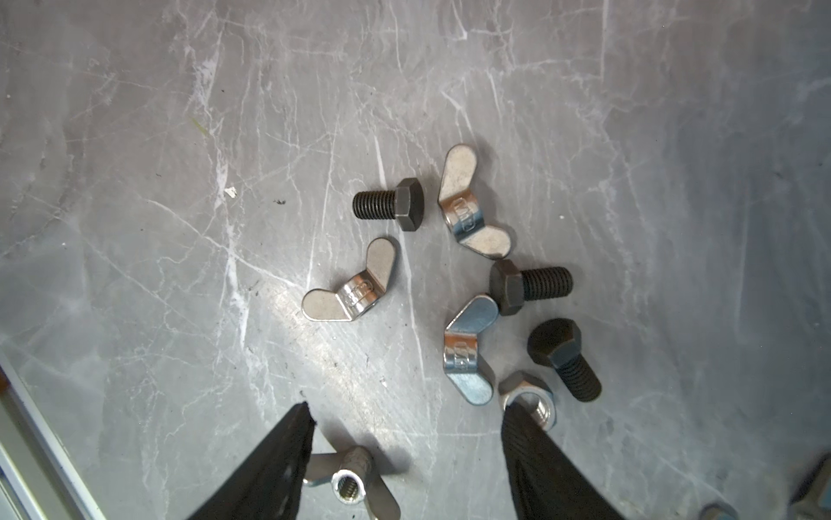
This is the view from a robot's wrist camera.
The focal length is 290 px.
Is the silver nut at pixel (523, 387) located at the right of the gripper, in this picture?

Yes

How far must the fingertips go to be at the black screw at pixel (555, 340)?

Approx. 75 millimetres

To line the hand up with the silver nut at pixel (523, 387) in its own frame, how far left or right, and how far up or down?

Right by 56 millimetres; down by 26 millimetres

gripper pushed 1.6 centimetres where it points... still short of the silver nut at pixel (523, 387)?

Yes

